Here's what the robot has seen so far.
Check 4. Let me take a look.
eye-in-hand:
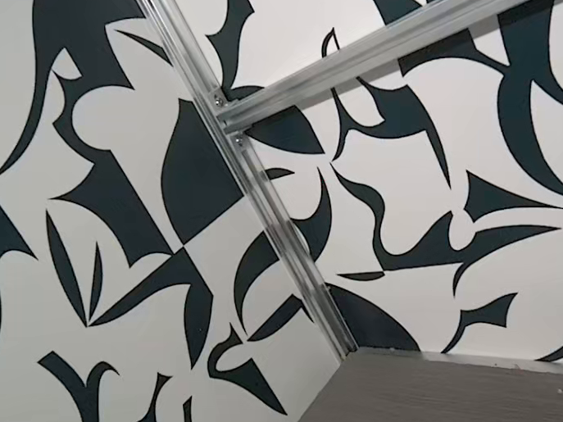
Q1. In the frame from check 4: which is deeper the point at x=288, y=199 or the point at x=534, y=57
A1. point at x=288, y=199

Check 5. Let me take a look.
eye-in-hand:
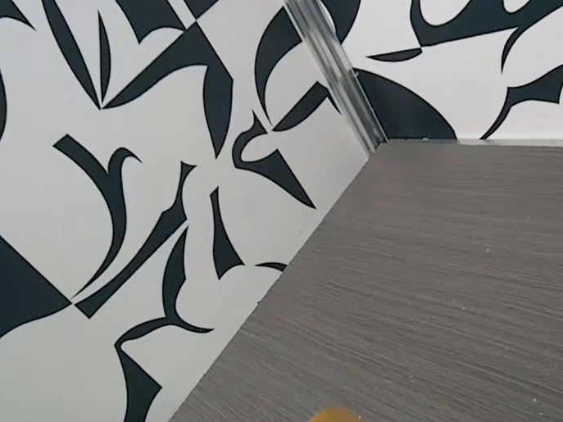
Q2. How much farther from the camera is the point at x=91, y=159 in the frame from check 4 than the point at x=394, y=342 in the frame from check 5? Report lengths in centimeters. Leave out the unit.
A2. 19.2

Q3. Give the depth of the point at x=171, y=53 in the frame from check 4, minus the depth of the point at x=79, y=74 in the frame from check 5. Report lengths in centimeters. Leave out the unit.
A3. 17.6

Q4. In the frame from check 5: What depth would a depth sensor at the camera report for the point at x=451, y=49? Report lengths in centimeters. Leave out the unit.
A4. 68.3

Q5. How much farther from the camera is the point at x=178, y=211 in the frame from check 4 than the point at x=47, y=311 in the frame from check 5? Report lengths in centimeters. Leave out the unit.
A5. 15.3

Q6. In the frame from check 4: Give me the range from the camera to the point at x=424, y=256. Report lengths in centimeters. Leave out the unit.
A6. 72.3

